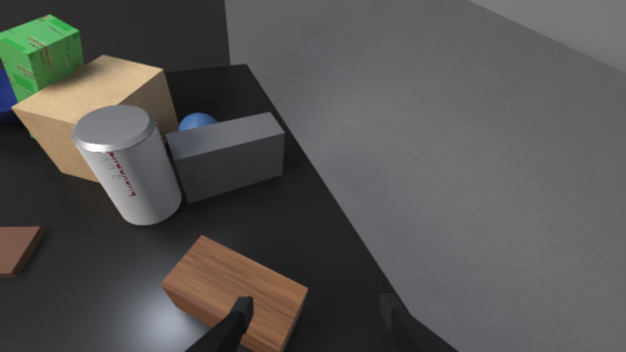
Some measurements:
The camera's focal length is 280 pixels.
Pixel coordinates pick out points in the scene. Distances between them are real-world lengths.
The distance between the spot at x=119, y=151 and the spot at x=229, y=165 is 11.8cm.
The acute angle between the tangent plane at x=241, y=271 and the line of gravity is 90 deg.
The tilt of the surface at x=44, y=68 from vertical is 21 deg.
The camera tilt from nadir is 43 deg.
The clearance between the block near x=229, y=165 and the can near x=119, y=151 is 0.5cm.
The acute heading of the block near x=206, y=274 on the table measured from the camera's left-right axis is 24 deg.
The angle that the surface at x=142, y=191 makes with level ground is 90 deg.
